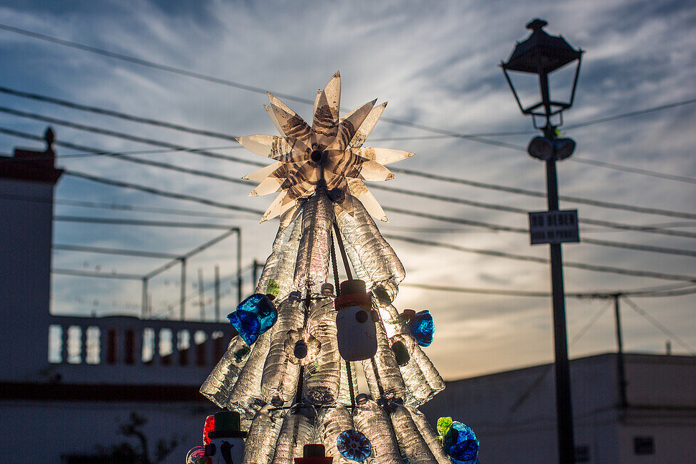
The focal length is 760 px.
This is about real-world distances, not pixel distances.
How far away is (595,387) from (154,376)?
10.8 m

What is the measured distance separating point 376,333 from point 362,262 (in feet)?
2.50

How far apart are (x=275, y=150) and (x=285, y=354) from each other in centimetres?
173

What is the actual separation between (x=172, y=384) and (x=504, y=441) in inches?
455

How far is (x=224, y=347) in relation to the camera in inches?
526

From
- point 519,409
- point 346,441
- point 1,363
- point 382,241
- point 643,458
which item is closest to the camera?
point 346,441

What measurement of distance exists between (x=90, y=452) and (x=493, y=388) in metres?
13.0

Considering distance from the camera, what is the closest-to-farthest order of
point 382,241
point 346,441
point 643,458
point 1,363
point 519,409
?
point 346,441 → point 382,241 → point 1,363 → point 643,458 → point 519,409

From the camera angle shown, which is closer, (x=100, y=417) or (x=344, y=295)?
(x=344, y=295)

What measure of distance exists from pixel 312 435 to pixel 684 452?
1595cm

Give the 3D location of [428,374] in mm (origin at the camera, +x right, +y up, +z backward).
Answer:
(611, -1091, -5795)

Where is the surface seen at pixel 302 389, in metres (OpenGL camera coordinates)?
(-0.32, -1.09, -5.25)

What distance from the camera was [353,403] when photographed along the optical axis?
5.40 m

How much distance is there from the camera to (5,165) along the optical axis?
41.3ft

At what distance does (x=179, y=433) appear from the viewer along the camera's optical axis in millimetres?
12737

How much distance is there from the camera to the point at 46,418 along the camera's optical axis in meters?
11.9

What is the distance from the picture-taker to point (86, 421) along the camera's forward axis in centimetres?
1211

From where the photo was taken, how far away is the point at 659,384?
720 inches

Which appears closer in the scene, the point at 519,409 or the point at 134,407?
the point at 134,407

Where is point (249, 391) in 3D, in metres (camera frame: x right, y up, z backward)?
(-0.72, -1.16, -5.52)

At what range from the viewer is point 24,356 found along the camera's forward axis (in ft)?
39.8

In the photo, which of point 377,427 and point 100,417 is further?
point 100,417

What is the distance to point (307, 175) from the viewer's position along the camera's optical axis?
19.7ft
